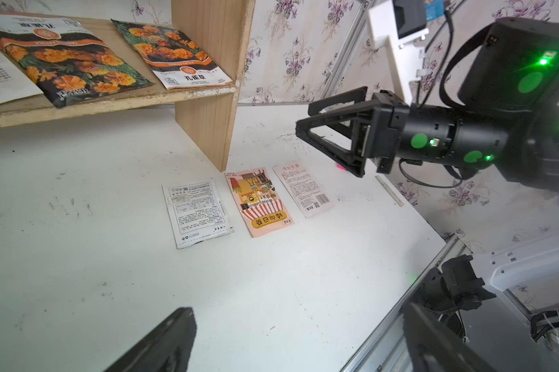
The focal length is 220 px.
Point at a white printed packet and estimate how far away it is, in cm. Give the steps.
Location: (314, 202)
Endpoints: (288, 164), (320, 212)
Apparent size = √((320 − 288)² + (212 − 164)²) = 58 px
Physical size ≈ 16.7 cm
Depth = focal length × physical size / apparent size = 220 × 16.7 / 58 = 63.3 cm
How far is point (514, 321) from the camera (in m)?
0.613
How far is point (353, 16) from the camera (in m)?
0.801
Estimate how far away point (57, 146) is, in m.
0.425
